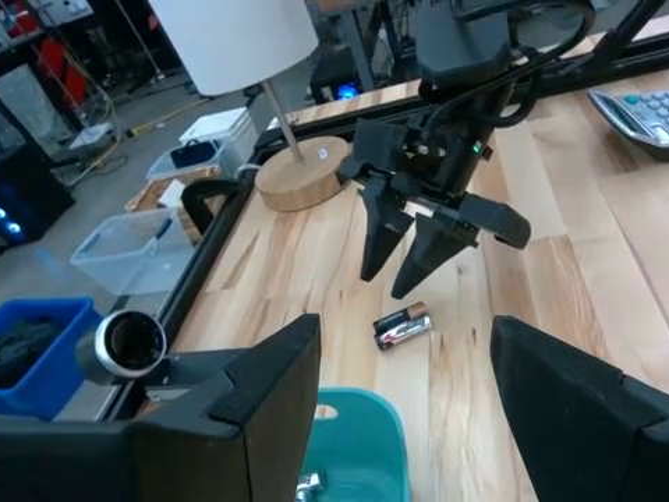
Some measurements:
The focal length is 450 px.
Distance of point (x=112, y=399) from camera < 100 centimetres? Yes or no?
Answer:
yes
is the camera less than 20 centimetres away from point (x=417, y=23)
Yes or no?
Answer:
no
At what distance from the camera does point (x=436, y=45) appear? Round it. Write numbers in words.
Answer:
twenty-eight centimetres
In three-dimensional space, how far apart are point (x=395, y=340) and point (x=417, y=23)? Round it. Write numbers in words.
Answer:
twenty-four centimetres
